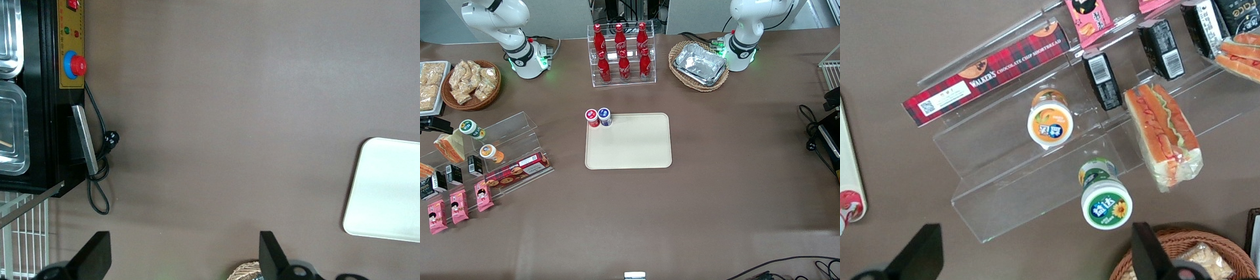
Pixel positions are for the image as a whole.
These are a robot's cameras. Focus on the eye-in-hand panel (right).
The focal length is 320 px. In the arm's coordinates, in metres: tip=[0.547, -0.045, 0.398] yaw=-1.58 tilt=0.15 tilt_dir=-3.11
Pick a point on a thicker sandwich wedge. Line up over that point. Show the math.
Thicker sandwich wedge: at (1164, 135)
Spot straight below the gripper: (1051, 101)
Gap right in the picture ≈ 0.118 m
Gap up in the picture ≈ -0.021 m
Picture right, in the arm's axes = (cos(yaw), sin(yaw)) = (cos(-1.58), sin(-1.58)) = (-0.009, -1.000)
Picture up, in the arm's axes = (-sin(yaw), cos(yaw)) = (1.000, -0.009)
Move = gap right × picture right + gap up × picture up = 0.118 × (-0.009, -1.000) + (-0.021) × (1.000, -0.009) = (-0.022, -0.118) m
Goal = tip + move = (0.547, -0.045) + (-0.022, -0.118) = (0.525, -0.163) m
Length of the move = √((-0.022)² + (-0.118)²) = 0.120 m
Lined up to begin with (within 0.02 m)? 0.120 ≥ 0.02, so no
